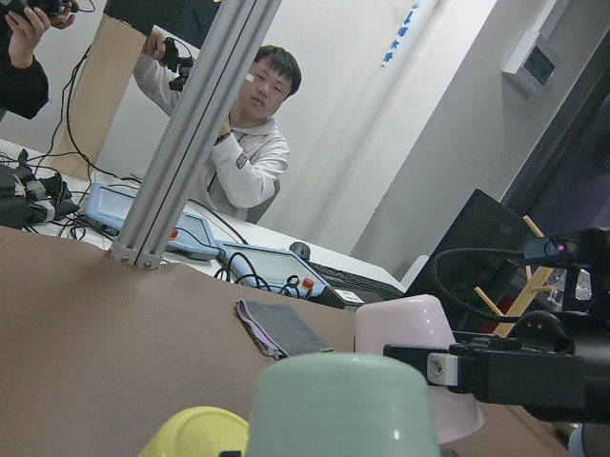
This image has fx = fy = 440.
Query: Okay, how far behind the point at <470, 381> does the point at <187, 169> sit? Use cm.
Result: 36.6 cm
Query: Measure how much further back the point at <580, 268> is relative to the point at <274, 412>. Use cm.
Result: 19.1 cm
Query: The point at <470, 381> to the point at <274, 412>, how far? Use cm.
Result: 15.9 cm
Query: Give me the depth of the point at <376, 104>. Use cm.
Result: 264.1 cm
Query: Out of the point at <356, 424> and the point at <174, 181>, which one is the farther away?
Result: the point at <174, 181>
